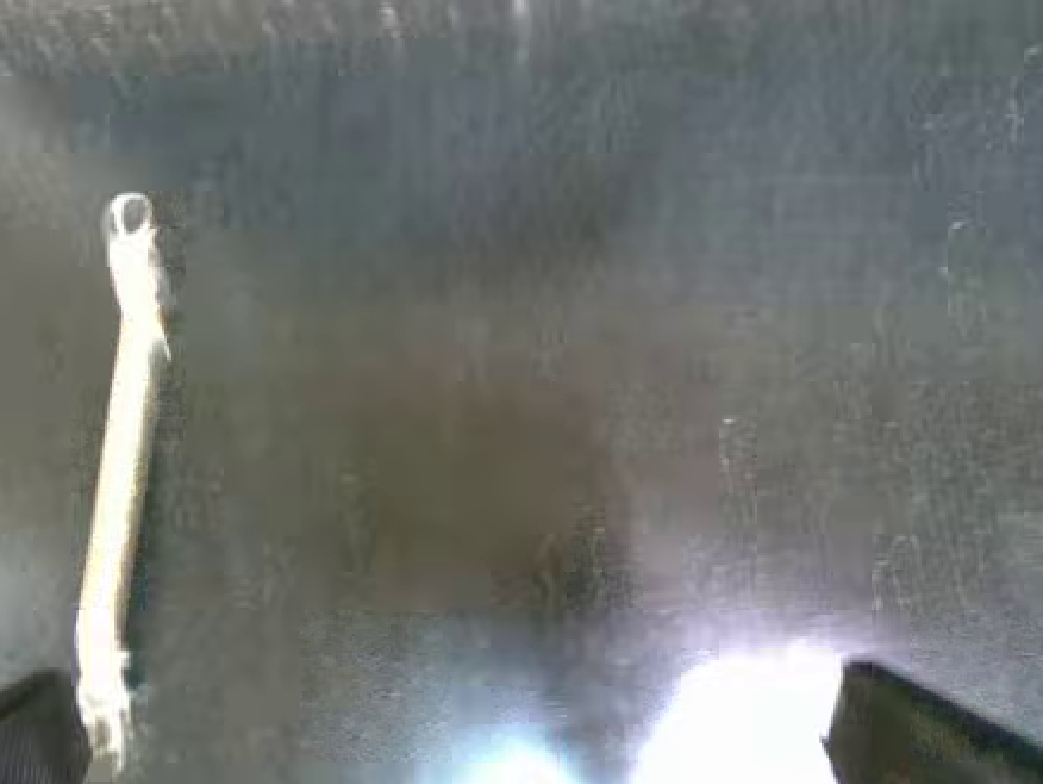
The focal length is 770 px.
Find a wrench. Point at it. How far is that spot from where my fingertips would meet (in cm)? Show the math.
Where the fingertips would meet: at (437, 717), depth ≈ 9.6 cm
Wrench: at (144, 356), depth ≈ 31.8 cm
Ahead = object depth - fingertip depth = 31.8 - 9.6 = 22.2 cm
Right of the fingertips ≈ -12.1 cm
Down from the fingertips ≈ -6.7 cm
Straight-line distance = √(ahead² + right² + down²) = √(22.2² + (-12.1)² + (-6.7)²) = 26.2 cm
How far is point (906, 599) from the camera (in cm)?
24.5
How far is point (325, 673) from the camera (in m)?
0.273
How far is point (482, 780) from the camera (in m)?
0.255
